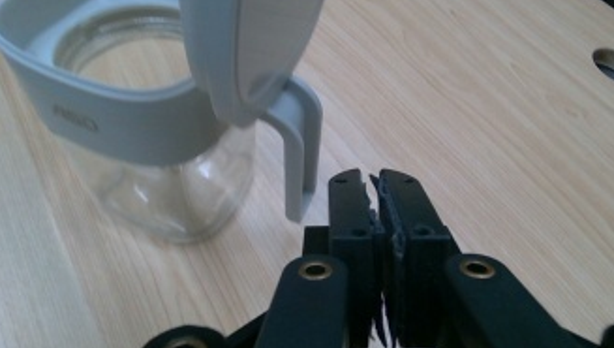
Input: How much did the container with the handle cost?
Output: The photo cannot show its price.
Input: in the picture how much farther away the jar at pixel (139, 126) is than the point at (395, 215)
Output: roughly 5.1 cm
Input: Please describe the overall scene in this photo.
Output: A clear container with a grey upper section, a raised lid and a grey handle stands at the upper left on a light wood-grain surface. The black jaws of a gripper extend into view from the bottom, close to the handle. Part of a dark round opening is visible in the surface at the upper right.
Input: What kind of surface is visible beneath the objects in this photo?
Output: The objects are on a light surface with a wood-grain pattern.
